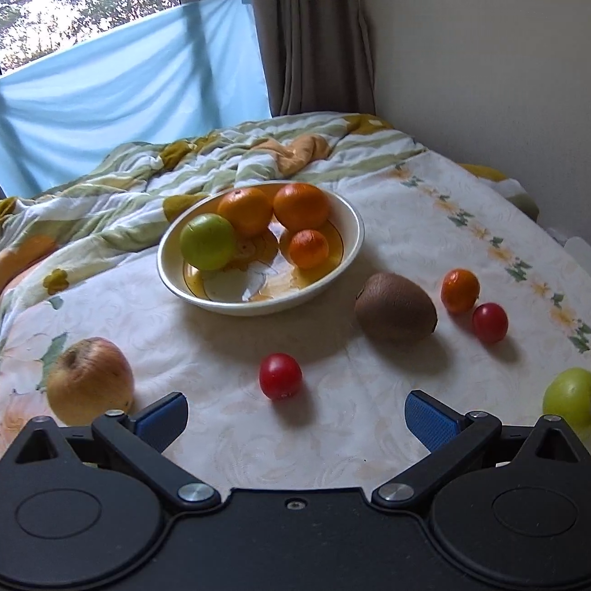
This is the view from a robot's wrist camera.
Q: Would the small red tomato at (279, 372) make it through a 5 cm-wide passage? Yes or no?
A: yes
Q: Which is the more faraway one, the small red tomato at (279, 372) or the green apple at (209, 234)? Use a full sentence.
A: Seen from the camera, of the small red tomato at (279, 372) and the green apple at (209, 234) the further one is the green apple.
